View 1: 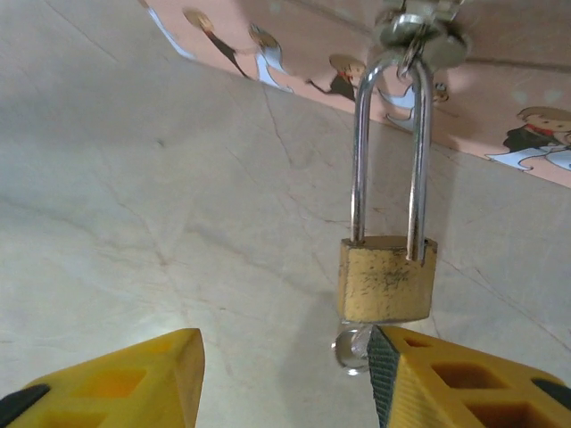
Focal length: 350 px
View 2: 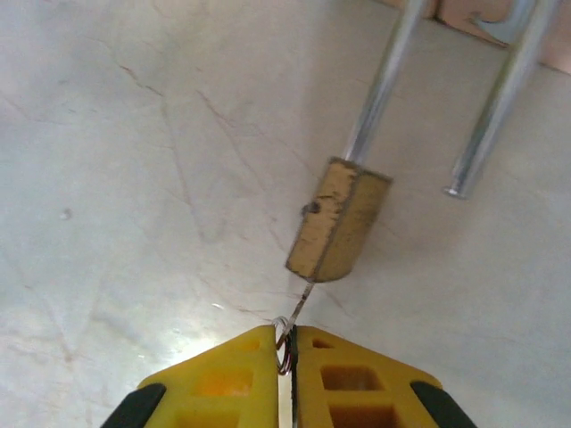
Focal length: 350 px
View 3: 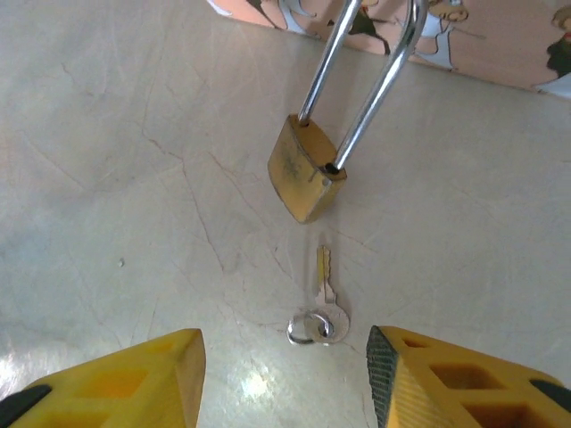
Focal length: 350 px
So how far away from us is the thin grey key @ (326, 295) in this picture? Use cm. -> 12.6
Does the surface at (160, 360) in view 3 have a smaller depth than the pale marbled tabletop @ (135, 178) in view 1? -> Yes.
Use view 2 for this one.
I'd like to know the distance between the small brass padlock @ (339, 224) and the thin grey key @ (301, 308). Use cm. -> 3.9
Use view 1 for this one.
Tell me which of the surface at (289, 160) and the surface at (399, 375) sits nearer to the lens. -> surface at (399, 375)
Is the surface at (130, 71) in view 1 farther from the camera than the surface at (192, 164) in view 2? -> Yes.
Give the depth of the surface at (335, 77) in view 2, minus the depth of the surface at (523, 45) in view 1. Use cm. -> 4.3
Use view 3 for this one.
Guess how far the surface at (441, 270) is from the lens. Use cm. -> 11.1
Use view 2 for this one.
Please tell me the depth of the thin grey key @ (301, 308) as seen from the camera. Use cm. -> 10.3
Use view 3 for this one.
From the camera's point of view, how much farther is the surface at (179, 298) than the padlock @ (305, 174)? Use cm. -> 4.2
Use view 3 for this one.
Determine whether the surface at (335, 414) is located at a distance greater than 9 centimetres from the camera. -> Yes.
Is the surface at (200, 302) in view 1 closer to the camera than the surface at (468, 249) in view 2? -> No.
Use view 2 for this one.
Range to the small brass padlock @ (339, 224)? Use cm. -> 7.5
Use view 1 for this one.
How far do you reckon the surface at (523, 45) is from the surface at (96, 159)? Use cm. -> 16.8
